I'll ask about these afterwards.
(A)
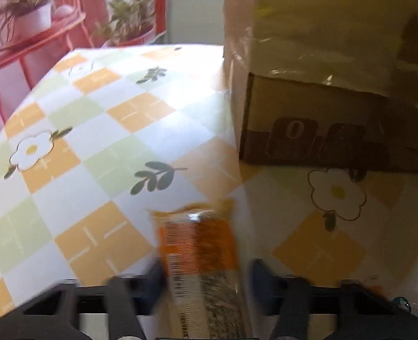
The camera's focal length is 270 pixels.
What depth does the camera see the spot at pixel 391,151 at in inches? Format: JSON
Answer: {"answer_in": 7.0}
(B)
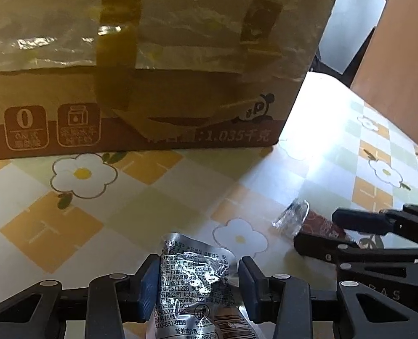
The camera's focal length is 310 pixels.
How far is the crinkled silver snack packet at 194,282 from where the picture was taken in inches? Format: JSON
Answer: {"answer_in": 4.9}
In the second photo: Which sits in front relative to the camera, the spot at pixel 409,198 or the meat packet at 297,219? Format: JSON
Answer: {"answer": "meat packet at 297,219"}
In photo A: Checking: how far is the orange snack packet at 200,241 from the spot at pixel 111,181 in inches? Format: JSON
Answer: {"answer_in": 3.7}
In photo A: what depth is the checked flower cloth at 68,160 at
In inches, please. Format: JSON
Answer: {"answer_in": 7.9}
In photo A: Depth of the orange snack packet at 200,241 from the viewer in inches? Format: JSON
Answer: {"answer_in": 5.1}
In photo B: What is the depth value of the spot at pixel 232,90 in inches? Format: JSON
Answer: {"answer_in": 9.5}
